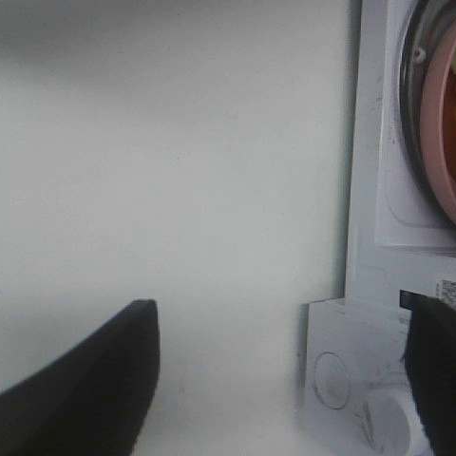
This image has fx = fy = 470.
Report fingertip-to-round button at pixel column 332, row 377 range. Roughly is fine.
222 millimetres
